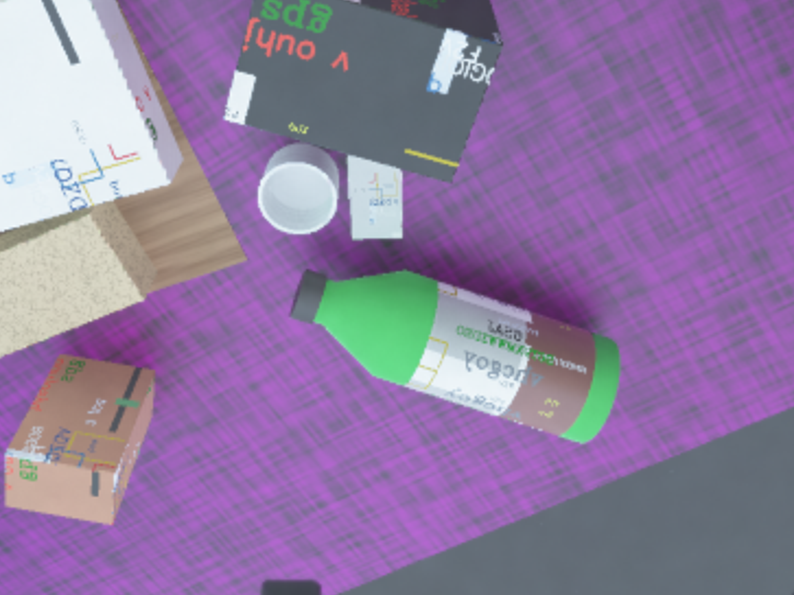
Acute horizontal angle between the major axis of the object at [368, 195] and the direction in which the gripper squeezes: 85 deg
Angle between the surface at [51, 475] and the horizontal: 1 deg
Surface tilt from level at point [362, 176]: 0 deg
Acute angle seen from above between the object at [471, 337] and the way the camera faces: 71 deg
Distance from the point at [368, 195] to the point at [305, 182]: 4cm
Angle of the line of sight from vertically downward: 32 deg
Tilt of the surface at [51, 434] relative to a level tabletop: 90 deg
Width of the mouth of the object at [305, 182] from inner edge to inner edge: 4cm
